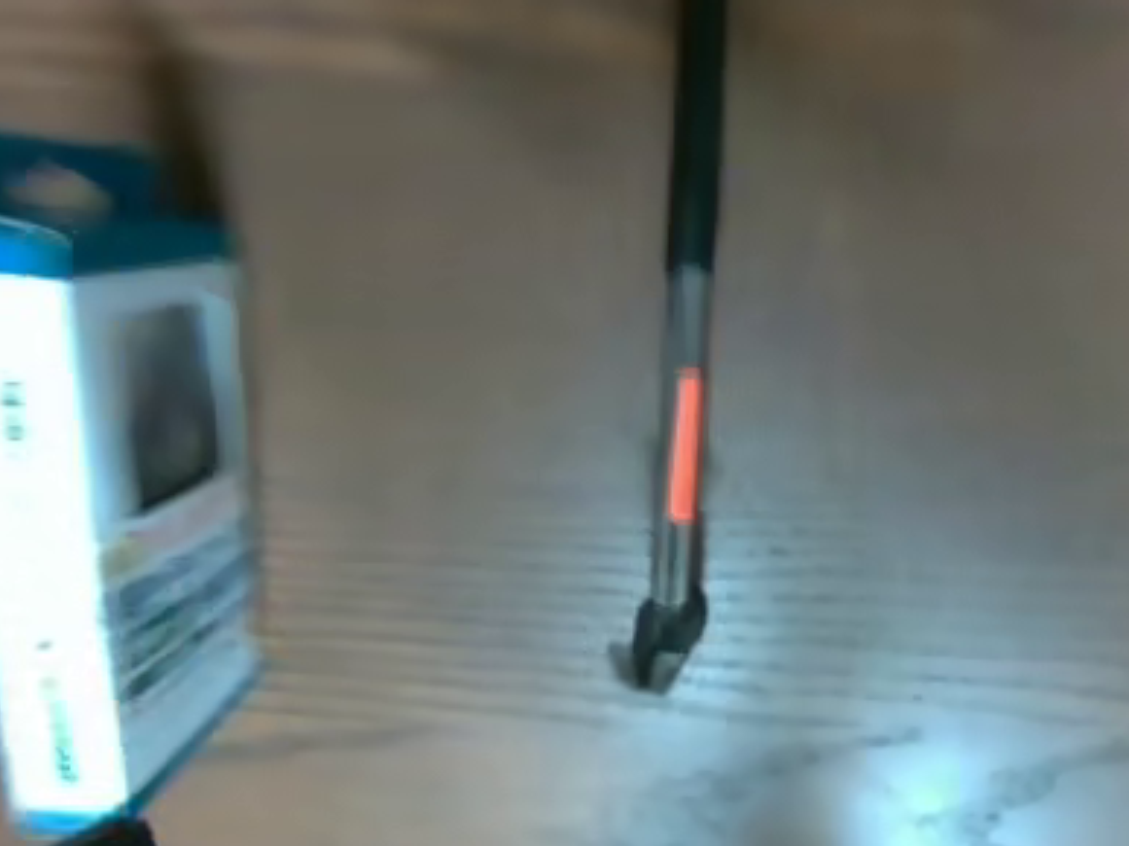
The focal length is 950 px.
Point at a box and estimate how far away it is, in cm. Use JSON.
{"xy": [74, 281], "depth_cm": 18.1}
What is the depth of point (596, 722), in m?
0.28
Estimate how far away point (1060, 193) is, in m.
0.23
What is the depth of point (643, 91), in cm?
22.5
